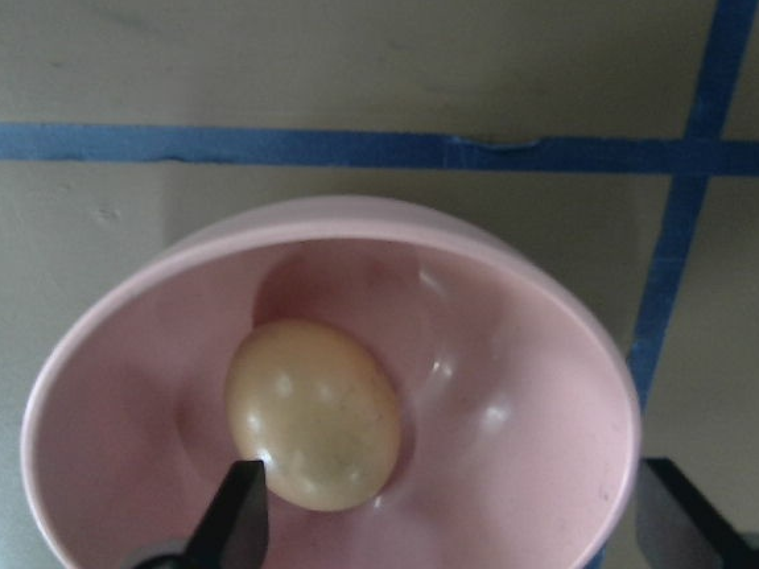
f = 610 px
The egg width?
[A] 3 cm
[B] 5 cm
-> B
